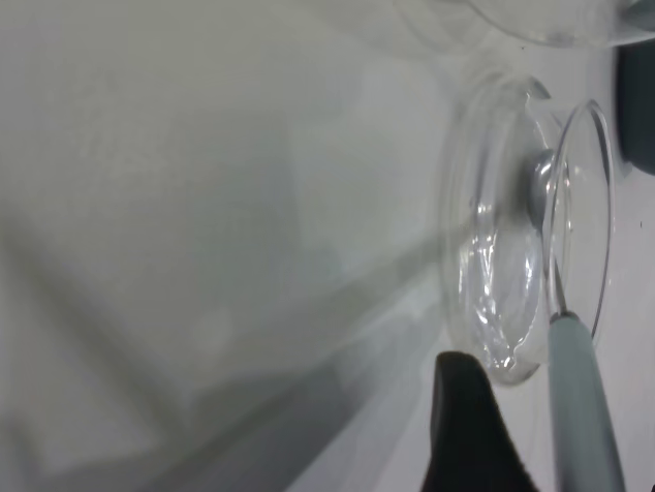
Prompt: Of the spot at pixel 641,63 and the lid at pixel 492,256, which lies nearer to the camera?
Response: Pretty sure it's the lid at pixel 492,256.

Prompt: Estimate depth: the spot at pixel 467,351.
Response: About 0.187 m.

Prompt: Tell me the distance from the camera to the spot at pixel 536,285.
Response: Approximately 0.233 m.

